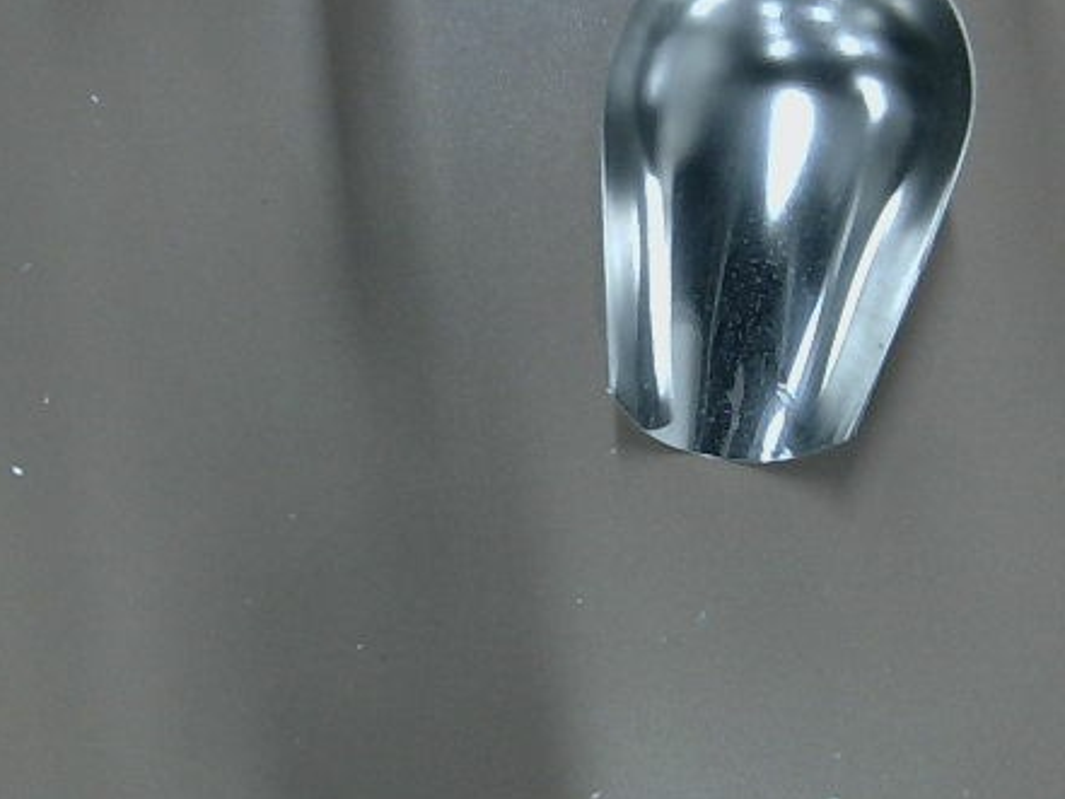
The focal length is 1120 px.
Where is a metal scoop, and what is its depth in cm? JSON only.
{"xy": [790, 68], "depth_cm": 30.7}
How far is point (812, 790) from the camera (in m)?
0.318
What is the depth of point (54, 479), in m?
0.344
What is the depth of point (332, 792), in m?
0.329
